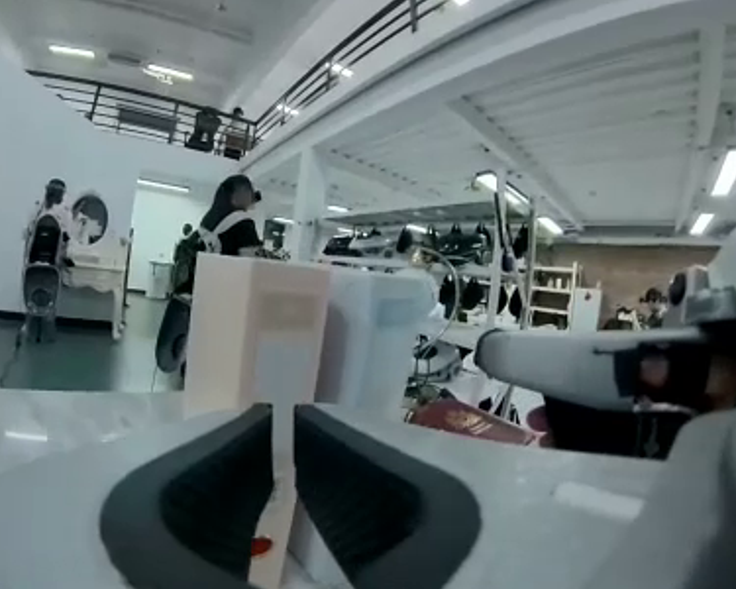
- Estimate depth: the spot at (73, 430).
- Maybe 31 centimetres.
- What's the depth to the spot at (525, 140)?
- Roughly 300 centimetres from the viewpoint.
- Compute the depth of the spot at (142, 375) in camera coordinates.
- It's about 186 centimetres away.
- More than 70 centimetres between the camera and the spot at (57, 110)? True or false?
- true
